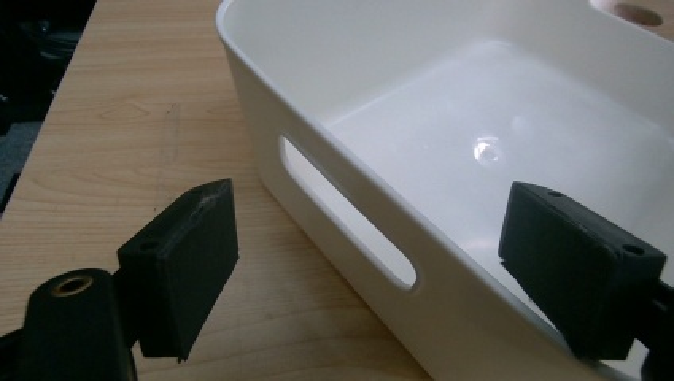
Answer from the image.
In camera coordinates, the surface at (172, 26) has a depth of 11.9 in.
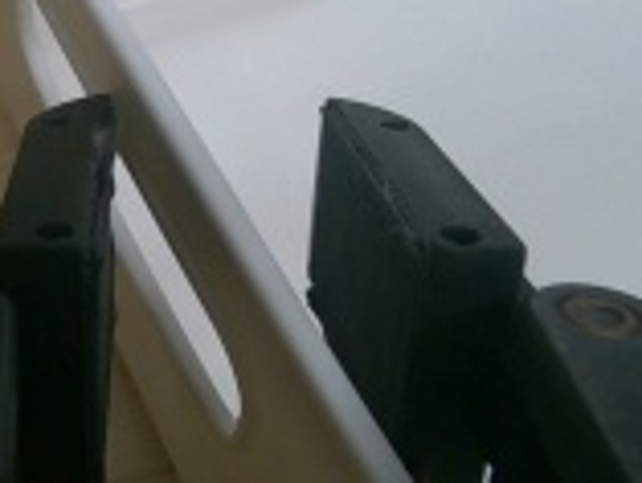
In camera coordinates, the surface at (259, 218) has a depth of 7.6 in.
